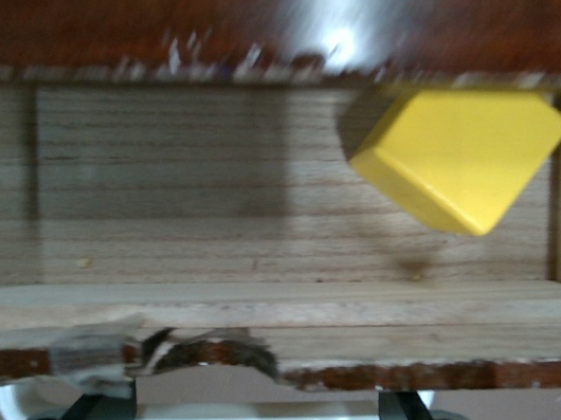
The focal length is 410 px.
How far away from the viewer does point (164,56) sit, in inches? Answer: 3.7 inches
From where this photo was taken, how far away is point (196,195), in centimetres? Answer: 16.8 centimetres
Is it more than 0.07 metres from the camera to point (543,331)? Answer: yes
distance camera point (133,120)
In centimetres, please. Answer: 16.7 centimetres
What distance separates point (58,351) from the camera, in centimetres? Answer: 9.4 centimetres
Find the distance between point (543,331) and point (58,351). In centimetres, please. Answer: 12.6 centimetres
